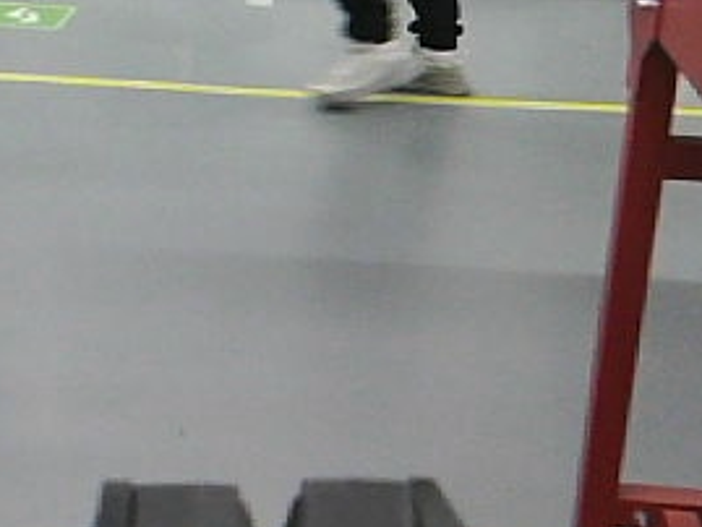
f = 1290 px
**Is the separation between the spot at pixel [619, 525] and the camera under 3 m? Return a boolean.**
True

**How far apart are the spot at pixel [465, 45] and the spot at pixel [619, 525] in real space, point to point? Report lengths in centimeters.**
230.8 cm

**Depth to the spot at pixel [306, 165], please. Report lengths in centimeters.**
270.9 cm

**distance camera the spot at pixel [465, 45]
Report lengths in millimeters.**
3614 mm

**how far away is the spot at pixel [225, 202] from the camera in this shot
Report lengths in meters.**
2.510 m

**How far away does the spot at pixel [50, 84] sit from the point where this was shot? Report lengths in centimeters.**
311.7 cm

